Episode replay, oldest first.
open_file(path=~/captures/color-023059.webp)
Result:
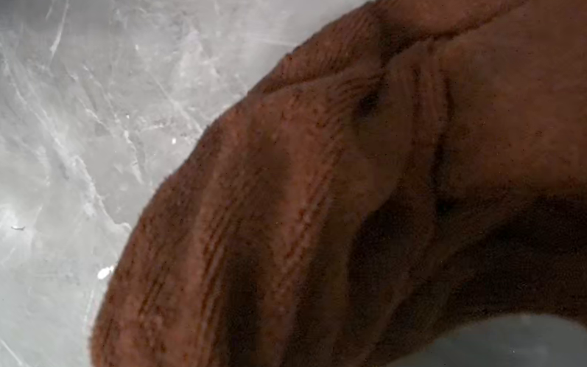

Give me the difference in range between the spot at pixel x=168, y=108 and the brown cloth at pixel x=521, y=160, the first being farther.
2.0 inches
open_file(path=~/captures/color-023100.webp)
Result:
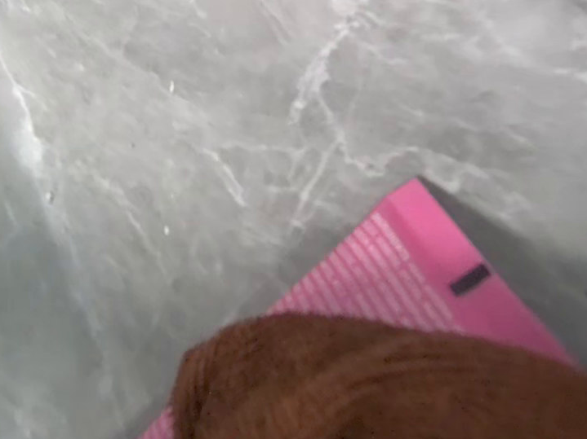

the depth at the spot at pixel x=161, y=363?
4.5 inches
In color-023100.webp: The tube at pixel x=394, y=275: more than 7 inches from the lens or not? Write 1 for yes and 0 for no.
0
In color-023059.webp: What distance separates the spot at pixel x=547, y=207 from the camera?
4.7 inches
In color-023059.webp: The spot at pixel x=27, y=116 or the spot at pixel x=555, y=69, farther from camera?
the spot at pixel x=27, y=116
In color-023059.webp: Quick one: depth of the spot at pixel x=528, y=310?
4.8 inches
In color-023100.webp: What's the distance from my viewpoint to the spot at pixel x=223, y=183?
4.6 inches
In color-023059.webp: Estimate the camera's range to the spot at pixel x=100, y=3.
6.9 inches
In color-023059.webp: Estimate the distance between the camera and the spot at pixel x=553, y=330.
5.1 inches
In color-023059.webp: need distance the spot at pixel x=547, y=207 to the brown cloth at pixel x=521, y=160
0.5 inches
